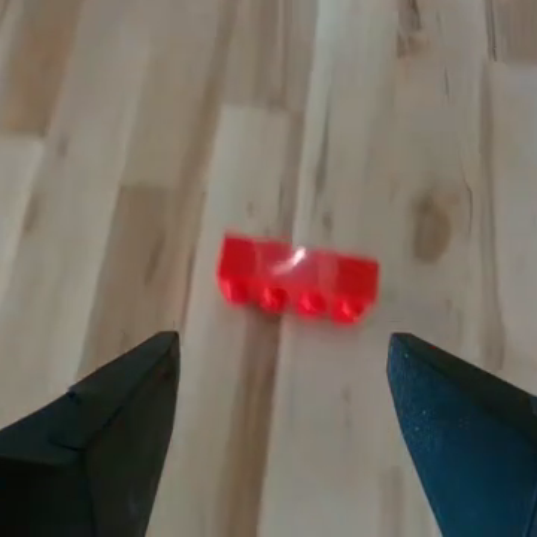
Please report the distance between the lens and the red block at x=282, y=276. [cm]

19.1 cm

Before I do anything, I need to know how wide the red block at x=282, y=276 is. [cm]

2.7 cm

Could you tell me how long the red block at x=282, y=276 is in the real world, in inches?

2.5 in

